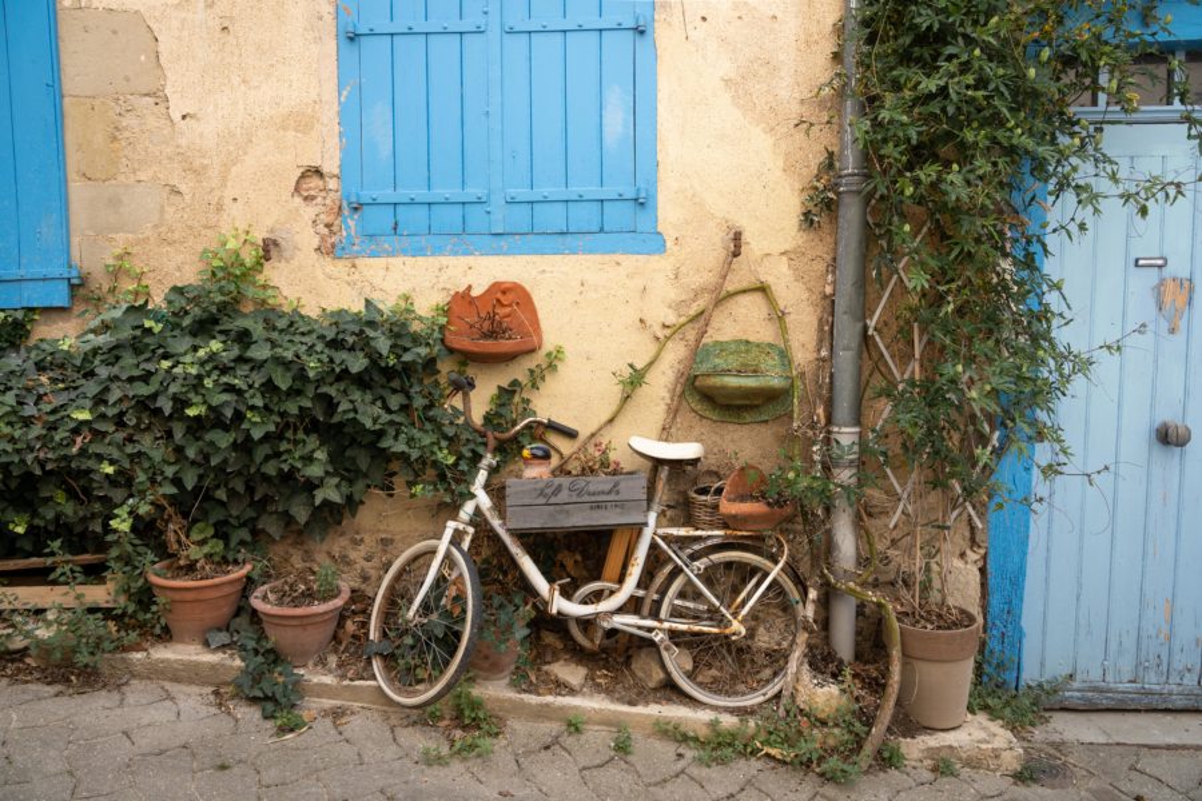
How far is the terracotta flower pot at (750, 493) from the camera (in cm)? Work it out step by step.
Edges: (730, 474), (779, 525)
Real span ≈ 30.8 cm
Span in pixels = √((779 − 730)² + (525 − 474)²) = 71 px
Focal length ≈ 870 px
Distance from the camera = focal length × real span / span in pixels = 870 × 30.8 / 71 = 377.4 cm
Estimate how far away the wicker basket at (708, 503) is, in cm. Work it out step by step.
Edges: (706, 471), (706, 528)
Real span ≈ 25.3 cm
Span in pixels = 528 − 471 = 57 px
Distance from the camera = focal length × real span / span in pixels = 870 × 25.3 / 57 = 386.2 cm
